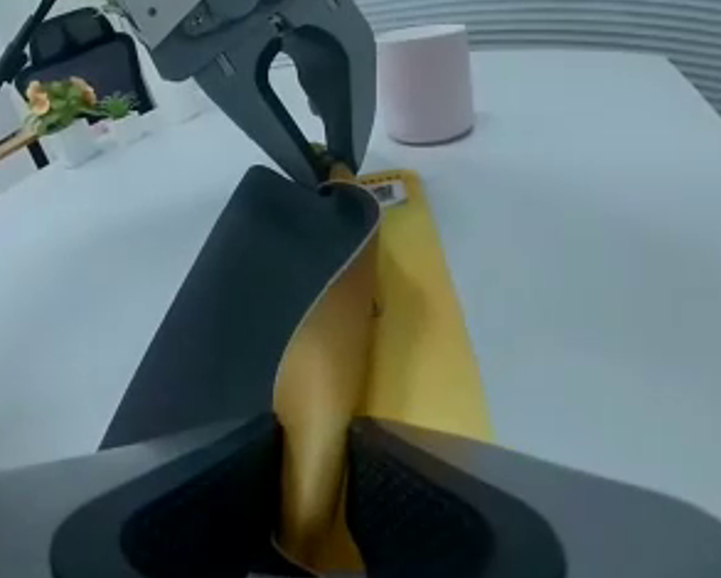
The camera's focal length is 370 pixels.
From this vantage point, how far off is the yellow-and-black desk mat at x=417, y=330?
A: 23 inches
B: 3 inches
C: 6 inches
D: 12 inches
C
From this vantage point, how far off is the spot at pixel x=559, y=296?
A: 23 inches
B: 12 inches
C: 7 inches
C
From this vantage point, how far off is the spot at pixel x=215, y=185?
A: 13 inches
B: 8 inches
A
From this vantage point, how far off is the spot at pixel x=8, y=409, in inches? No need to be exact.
6 inches.
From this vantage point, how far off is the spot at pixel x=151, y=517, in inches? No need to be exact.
2 inches.
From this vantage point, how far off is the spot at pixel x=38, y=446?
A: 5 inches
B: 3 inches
A
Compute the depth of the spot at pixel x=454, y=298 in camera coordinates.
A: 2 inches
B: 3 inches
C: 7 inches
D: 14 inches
C
